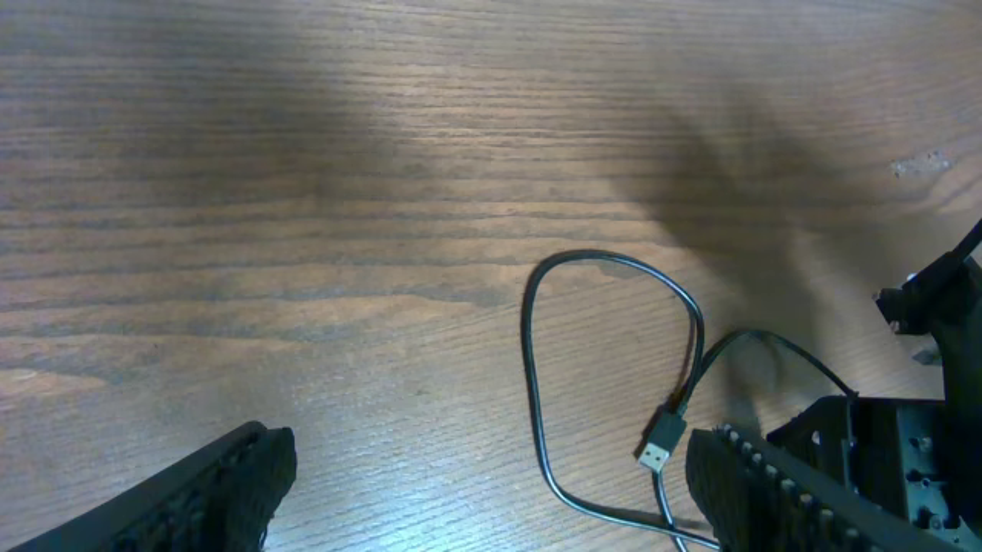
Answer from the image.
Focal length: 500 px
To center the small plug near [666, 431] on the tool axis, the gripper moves 9.8 cm right and 13.2 cm down.
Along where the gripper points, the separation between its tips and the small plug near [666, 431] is 14.5 cm.
